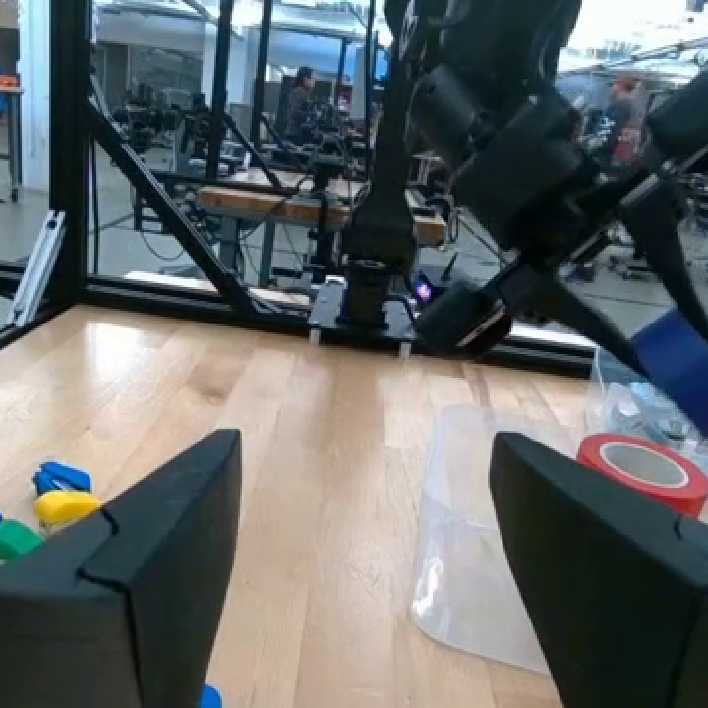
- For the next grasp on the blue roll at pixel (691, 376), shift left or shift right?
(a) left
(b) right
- (b)
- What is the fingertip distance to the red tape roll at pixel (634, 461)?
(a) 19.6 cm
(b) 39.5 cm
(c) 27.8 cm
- (c)
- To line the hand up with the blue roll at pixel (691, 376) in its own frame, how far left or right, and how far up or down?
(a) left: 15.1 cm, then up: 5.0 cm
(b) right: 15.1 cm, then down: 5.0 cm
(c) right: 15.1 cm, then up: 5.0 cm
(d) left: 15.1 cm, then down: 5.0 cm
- (b)
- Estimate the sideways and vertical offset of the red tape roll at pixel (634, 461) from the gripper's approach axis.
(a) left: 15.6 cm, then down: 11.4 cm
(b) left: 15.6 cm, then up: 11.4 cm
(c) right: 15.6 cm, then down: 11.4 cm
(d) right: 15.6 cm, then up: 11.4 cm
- (c)
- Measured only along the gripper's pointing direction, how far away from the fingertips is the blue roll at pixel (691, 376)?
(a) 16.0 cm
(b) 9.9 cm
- (a)
